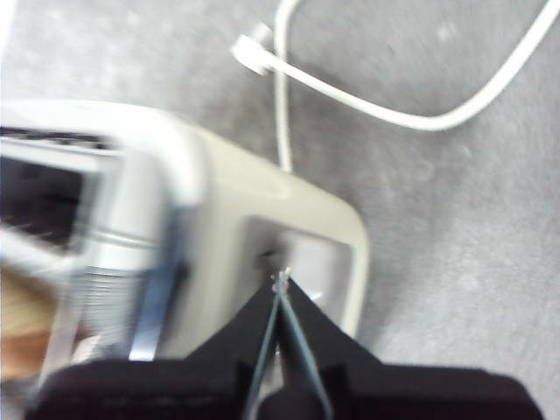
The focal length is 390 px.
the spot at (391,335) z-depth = 26 cm
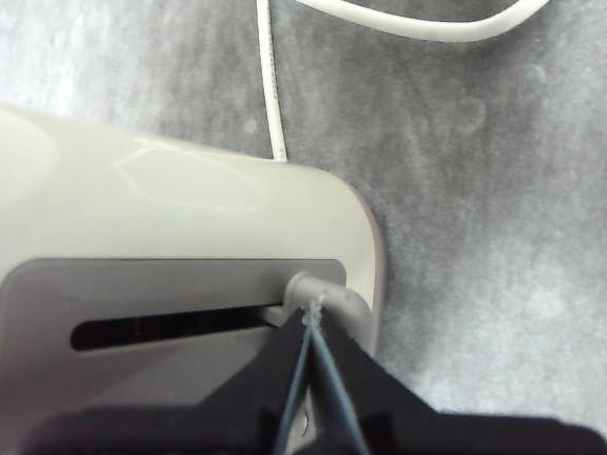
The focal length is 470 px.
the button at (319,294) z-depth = 14 cm
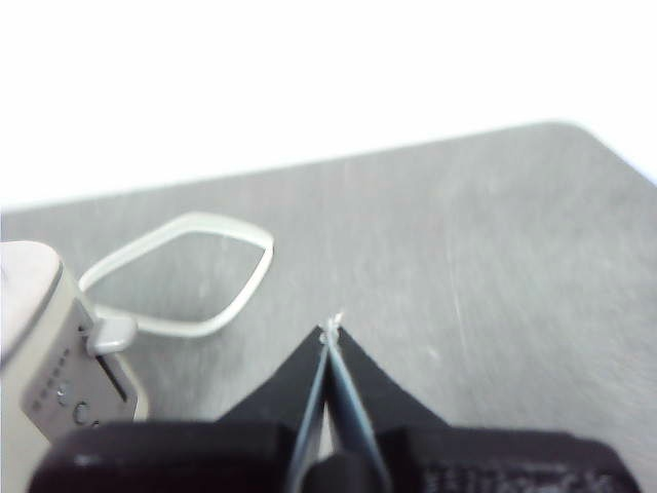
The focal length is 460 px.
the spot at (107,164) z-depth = 72 cm
